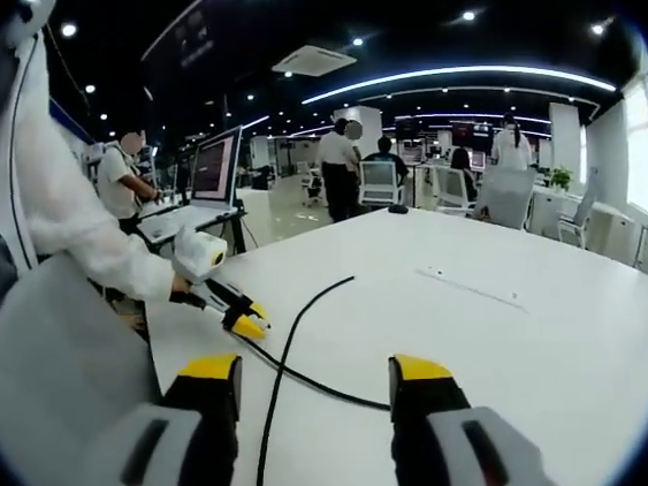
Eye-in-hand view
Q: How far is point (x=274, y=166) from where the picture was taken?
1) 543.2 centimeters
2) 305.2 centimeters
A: 1)
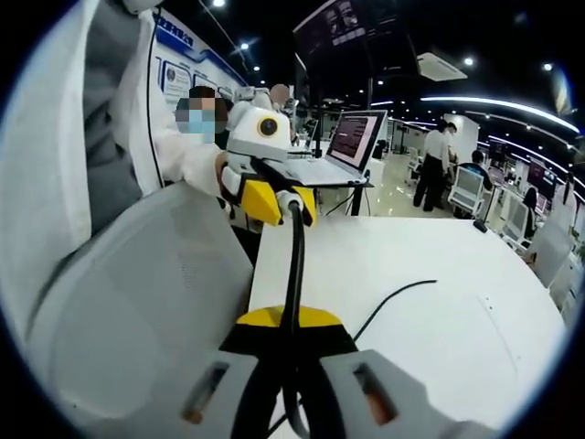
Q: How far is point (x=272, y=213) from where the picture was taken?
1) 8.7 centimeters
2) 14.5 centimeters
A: 2)
